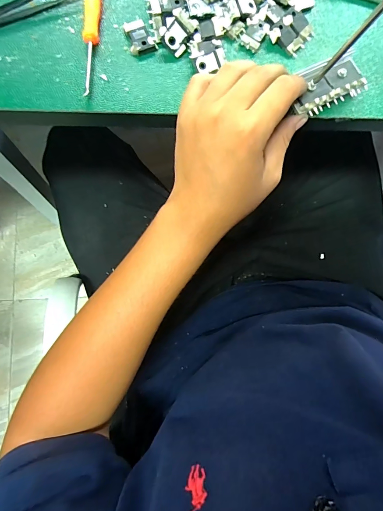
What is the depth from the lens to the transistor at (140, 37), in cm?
24.4
